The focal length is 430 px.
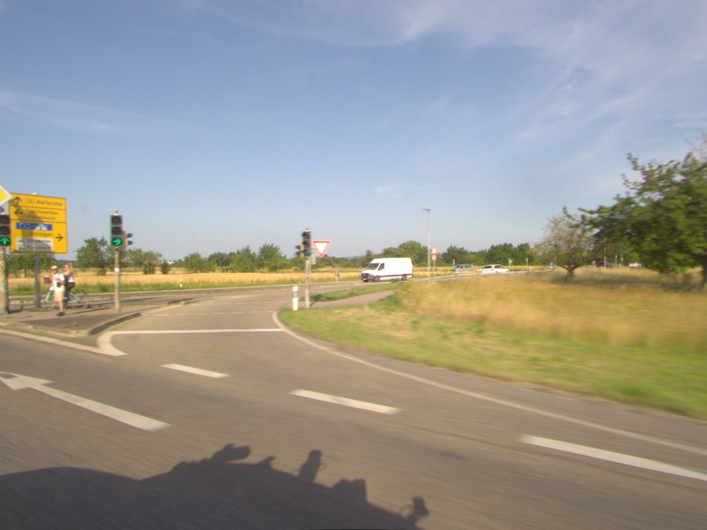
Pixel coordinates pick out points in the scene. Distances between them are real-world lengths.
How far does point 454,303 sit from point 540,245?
2081cm

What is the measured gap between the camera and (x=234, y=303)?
898 inches

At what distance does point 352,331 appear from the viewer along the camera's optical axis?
12221 mm

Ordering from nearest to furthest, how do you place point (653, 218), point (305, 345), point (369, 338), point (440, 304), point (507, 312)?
point (305, 345), point (369, 338), point (507, 312), point (440, 304), point (653, 218)

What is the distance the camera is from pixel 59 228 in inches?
705

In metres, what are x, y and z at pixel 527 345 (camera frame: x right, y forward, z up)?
(4.24, 10.59, -1.90)

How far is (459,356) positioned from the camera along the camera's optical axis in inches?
332

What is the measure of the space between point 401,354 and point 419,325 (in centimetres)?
568

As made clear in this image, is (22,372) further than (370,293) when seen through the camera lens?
No

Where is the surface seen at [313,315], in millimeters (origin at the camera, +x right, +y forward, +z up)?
(-1531, 16622, -1848)

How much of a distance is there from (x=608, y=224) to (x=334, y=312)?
16.5 metres

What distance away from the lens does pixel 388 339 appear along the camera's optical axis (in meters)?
10.8

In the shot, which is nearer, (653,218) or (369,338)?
(369,338)

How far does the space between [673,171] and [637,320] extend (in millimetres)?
16034

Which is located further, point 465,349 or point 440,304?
point 440,304

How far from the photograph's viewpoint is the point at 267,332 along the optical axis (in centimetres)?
1214

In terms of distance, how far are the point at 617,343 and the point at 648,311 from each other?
4779mm

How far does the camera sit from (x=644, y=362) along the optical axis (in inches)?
329

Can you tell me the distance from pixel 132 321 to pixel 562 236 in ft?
93.4

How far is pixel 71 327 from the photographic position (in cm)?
1137

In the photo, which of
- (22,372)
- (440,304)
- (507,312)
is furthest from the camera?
(440,304)

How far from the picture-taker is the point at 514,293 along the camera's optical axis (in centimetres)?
2176

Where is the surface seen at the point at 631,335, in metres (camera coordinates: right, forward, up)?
(6.64, 10.38, -1.62)
